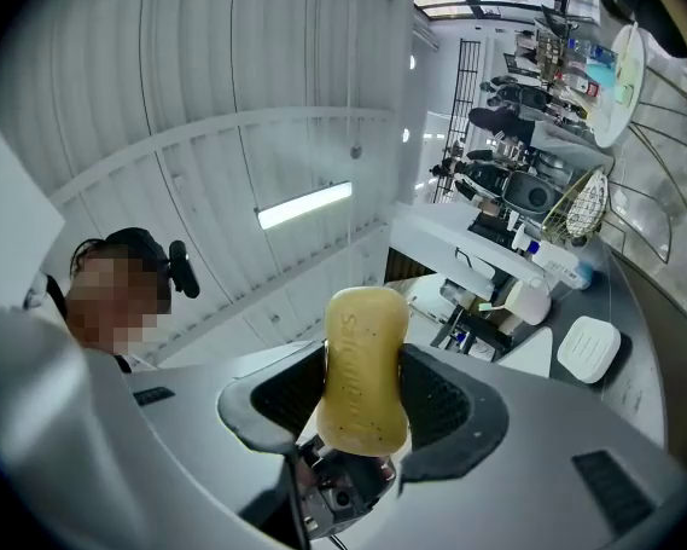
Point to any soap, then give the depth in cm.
(364, 369), 9 centimetres
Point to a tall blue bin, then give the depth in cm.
tall blue bin not found
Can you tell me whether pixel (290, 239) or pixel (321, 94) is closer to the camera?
pixel (321, 94)
